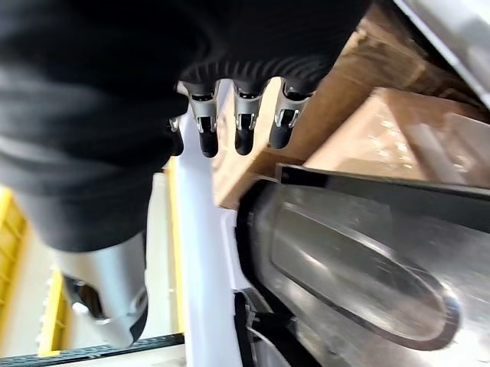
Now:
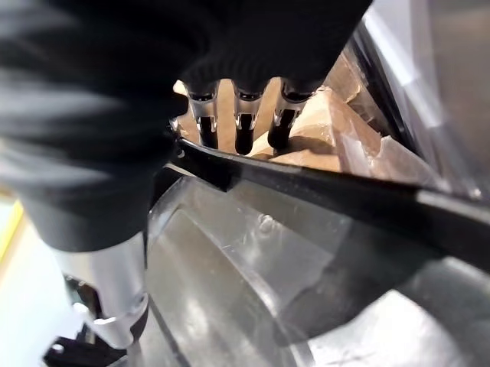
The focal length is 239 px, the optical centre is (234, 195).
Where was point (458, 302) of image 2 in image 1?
out of view
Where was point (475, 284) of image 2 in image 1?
out of view
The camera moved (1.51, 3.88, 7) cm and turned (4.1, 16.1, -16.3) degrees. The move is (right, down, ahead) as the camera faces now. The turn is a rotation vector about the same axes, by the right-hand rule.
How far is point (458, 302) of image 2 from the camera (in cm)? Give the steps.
In image 1: out of view, so can't triangulate
Depth by eye ~ 6.6 cm
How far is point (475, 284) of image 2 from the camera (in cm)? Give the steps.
In image 1: out of view, so can't triangulate
Depth by eye ~ 6.3 cm
